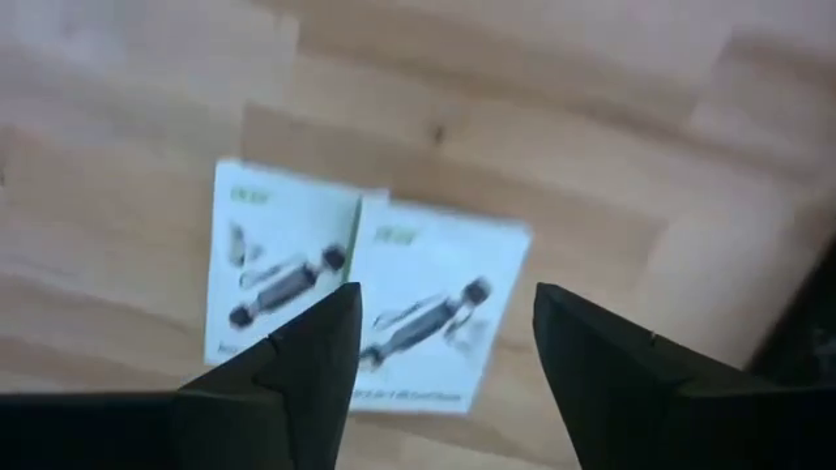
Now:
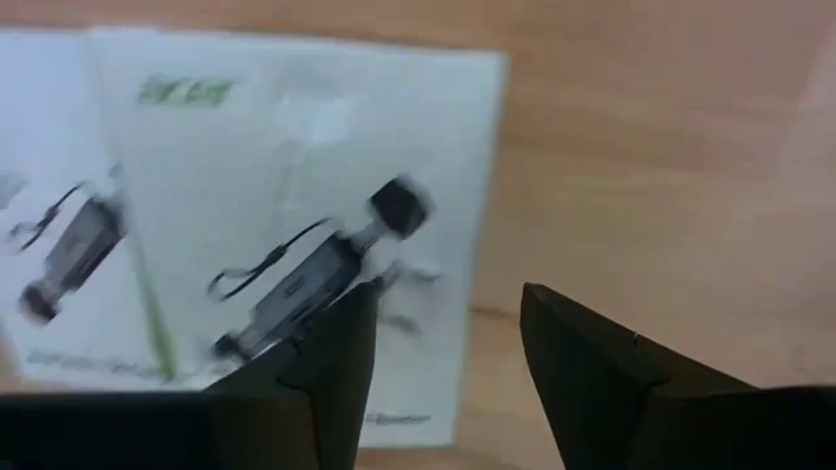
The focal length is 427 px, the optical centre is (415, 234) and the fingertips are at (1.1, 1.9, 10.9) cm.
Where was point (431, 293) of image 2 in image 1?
[480, 332]
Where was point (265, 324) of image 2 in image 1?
[395, 342]
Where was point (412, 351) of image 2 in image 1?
[462, 359]
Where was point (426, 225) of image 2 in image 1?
[486, 300]
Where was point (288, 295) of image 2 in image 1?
[411, 329]
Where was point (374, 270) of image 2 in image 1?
[456, 320]
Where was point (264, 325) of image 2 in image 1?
[394, 343]
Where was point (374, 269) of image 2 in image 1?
[456, 319]
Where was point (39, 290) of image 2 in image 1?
[247, 310]
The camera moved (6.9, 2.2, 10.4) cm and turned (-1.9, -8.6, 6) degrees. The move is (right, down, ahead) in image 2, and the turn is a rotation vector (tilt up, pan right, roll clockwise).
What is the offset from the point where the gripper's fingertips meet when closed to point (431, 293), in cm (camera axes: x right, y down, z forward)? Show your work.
Same point in image 1: (480, 332)
Lens distortion: small
Without the rotation = (480, 332) rotated by (1.9, 8.6, -6) degrees = (556, 310)
Parallax in x = 556 - 431 = 125 px
Pixels from centre = 556 - 415 = 141 px
Depth = (focal length · move right - pixels from centre · move ahead) / parallax = (427 · 6.9 - 141 · 10.4) / 125 = (2946.3 - 1466.4) / 125 = 1479.9 / 125 = 11.8 cm
Right of the camera = (x - centre x) · depth / focal length = (431 - 415) · 11.8 / 427 = 0.4 cm
Down from the camera = (y - centre y) · depth / focal length = (293 - 234) · 11.8 / 427 = 1.6 cm
Offset = (right, down, depth) - fingertips = (0.4, 1.6, 11.8) - (1.1, 1.9, 10.9) = (-0.7, -0.3, 0.9) cm
Is that point where the fingertips would close? maybe
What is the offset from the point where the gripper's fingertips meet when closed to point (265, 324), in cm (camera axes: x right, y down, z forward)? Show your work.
Same point in image 1: (395, 342)
Lens distortion: small
Without the rotation = (395, 342) rotated by (1.9, 8.6, -6) degrees = (470, 326)
Parallax in x = 470 - 265 = 205 px
Pixels from centre = 470 - 415 = 55 px
Depth = (focal length · move right - pixels from centre · move ahead) / parallax = (427 · 6.9 - 55 · 10.4) / 205 = (2946.3 - 572) / 205 = 2374.3 / 205 = 11.6 cm
Right of the camera = (x - centre x) · depth / focal length = (265 - 415) · 11.6 / 427 = -4.1 cm
Down from the camera = (y - centre y) · depth / focal length = (324 - 234) · 11.6 / 427 = 2.4 cm
Offset = (right, down, depth) - fingertips = (-4.1, 2.4, 11.6) - (1.1, 1.9, 10.9) = (-5.2, 0.5, 0.7) cm
Is that point where the fingertips would close? no
